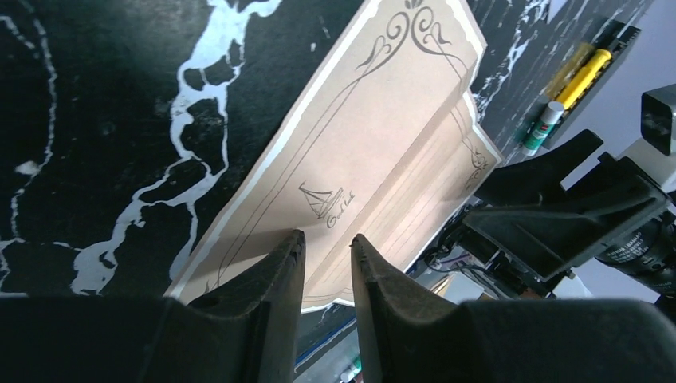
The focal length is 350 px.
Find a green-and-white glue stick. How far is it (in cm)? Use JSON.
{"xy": [555, 109], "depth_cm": 42.3}
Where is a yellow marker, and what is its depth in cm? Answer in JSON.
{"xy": [585, 76], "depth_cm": 43.0}
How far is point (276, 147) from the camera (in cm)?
11.7
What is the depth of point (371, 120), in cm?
15.2
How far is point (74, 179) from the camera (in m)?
0.076
